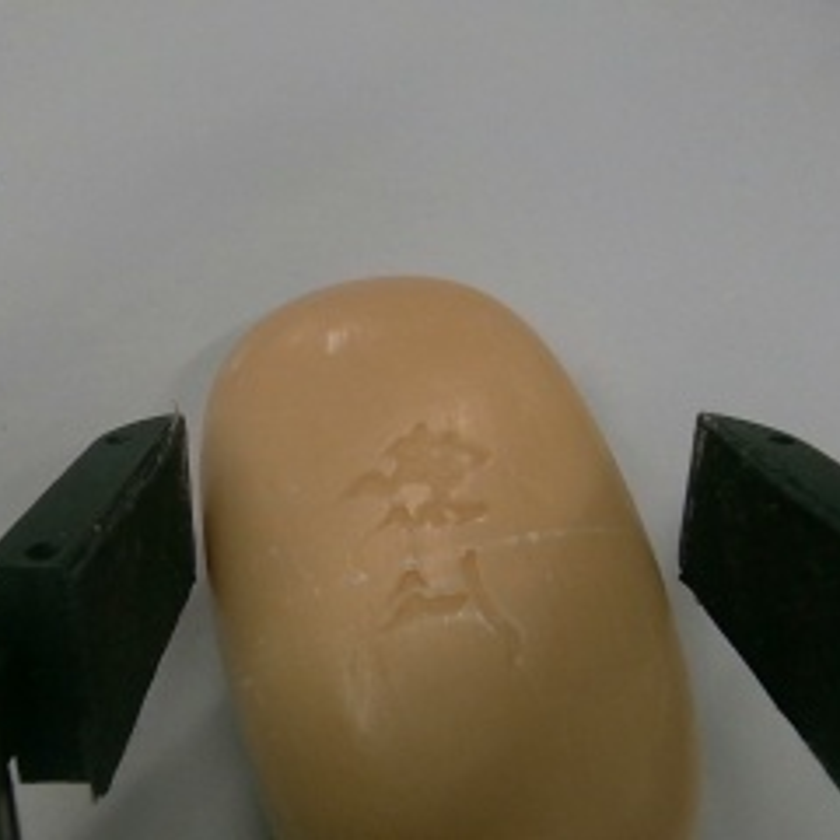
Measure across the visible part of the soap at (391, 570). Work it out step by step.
Physical size ≈ 4.9 cm
Endpoints: (216, 585), (648, 549)
Size in the image = √((648 − 216)² + (585 − 549)²) = 433 px
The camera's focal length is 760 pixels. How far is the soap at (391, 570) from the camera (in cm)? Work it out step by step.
Distance from the camera = focal length × physical size / size in the image = 760 × 4.9 / 433 = 8.6 cm
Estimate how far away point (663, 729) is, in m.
0.079
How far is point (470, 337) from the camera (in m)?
0.095
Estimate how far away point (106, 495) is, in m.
0.076
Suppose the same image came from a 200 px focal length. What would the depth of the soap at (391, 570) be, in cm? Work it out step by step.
Distance from the camera = focal length × physical size / size in the image = 200 × 4.9 / 433 = 2.3 cm
